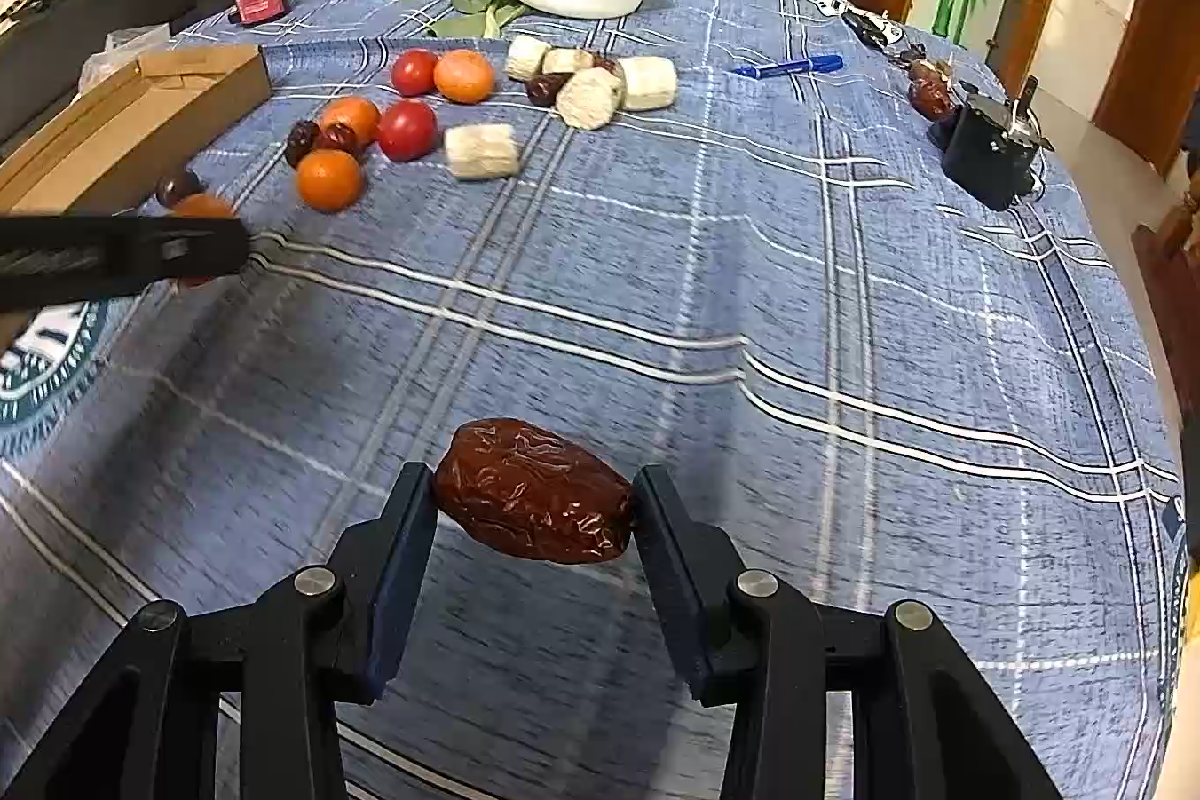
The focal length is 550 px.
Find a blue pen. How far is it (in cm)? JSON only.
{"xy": [785, 68], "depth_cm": 33.1}
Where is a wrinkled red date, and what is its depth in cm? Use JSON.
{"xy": [538, 492], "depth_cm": 10.3}
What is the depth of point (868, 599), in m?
0.13
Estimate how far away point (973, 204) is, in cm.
24.1
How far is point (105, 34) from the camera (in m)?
0.83
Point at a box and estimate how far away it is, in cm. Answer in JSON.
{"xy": [123, 134], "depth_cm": 33.3}
